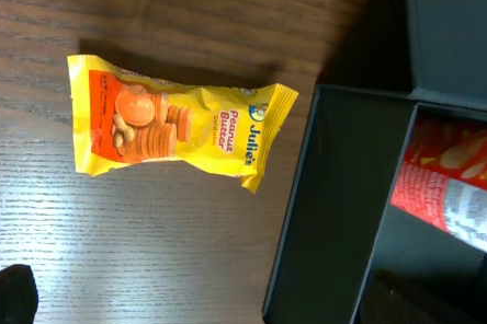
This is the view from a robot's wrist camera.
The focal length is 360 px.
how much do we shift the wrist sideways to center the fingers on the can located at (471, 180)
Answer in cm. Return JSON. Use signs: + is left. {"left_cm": -14.6}
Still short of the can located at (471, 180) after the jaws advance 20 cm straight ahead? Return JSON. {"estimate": false}
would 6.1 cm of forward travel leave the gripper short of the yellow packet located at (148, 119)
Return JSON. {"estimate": true}
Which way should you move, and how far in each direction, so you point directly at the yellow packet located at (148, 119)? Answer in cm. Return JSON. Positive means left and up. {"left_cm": 2.4, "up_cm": 0.9}
